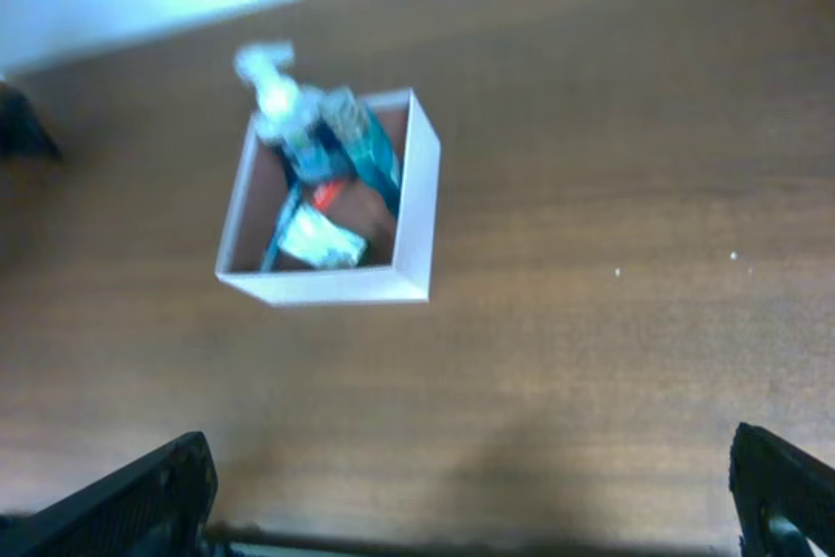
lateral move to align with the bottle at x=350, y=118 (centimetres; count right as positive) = -8.8
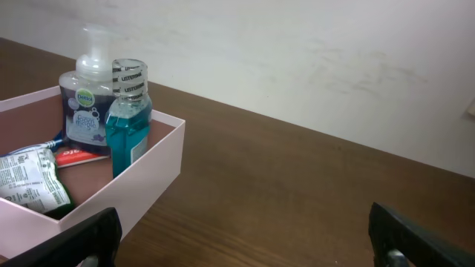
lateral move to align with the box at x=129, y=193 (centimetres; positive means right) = -10.7
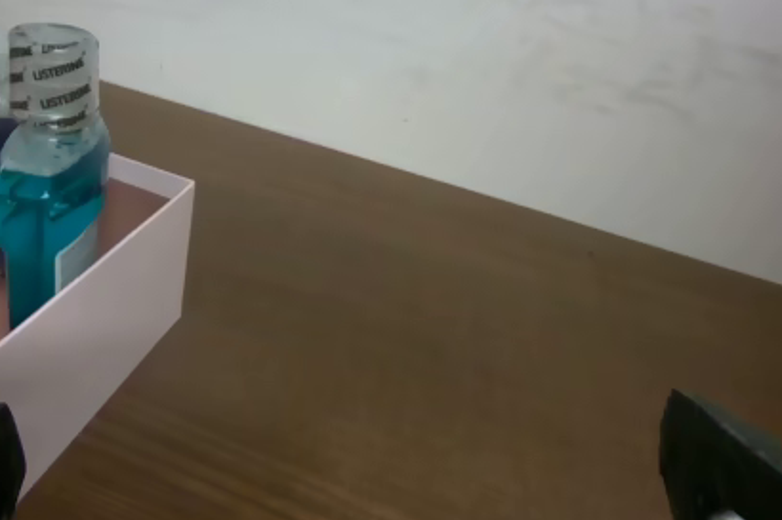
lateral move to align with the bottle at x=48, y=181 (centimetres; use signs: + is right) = -10.1
